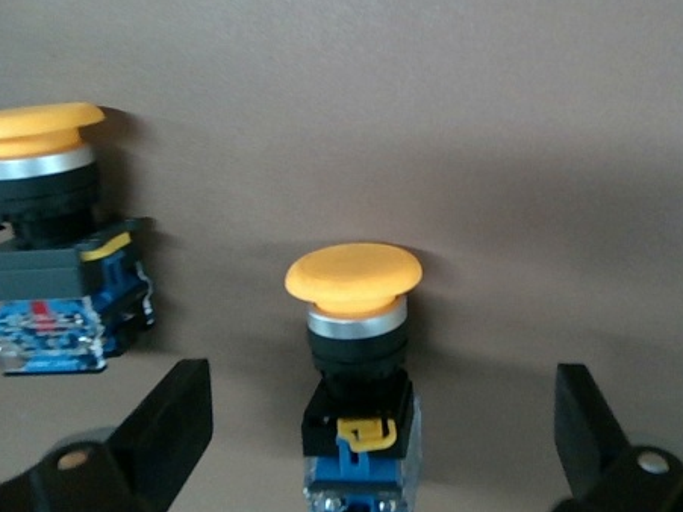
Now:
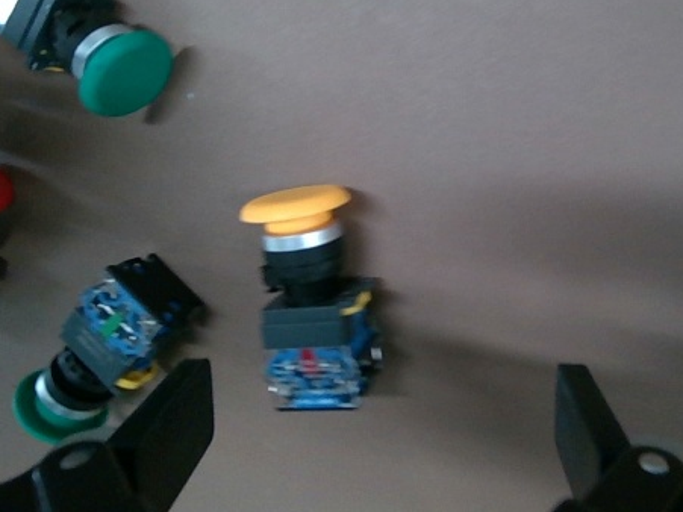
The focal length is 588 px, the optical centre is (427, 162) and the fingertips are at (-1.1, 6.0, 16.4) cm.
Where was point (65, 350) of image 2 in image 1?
out of view
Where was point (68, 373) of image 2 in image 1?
out of view
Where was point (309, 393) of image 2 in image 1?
[43, 353]
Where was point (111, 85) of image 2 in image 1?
out of view
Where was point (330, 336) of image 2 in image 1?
[67, 285]
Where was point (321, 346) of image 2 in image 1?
[57, 297]
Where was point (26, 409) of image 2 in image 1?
out of view
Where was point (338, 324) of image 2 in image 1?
[77, 271]
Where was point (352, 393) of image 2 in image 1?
[96, 353]
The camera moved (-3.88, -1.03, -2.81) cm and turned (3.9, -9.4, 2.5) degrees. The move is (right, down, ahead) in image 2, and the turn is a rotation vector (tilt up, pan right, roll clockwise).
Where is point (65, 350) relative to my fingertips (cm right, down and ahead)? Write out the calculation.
In image 1: out of view, so can't triangulate
Estimated depth ~ 24.4 cm
Right of the camera ~ -15.2 cm
Down from the camera ~ 7.9 cm
Offset = (right, down, depth) - fingertips = (-15.2, 7.9, 24.4) - (-1.1, 6.0, 16.4) = (-14.1, 1.9, 8.0) cm
Between the fingers? no
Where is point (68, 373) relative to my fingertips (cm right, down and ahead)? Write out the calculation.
In image 1: out of view, so can't triangulate
Estimated depth ~ 24.3 cm
Right of the camera ~ -15.0 cm
Down from the camera ~ 8.8 cm
Offset = (right, down, depth) - fingertips = (-15.0, 8.8, 24.3) - (-1.1, 6.0, 16.4) = (-13.9, 2.8, 7.9) cm
Between the fingers? no
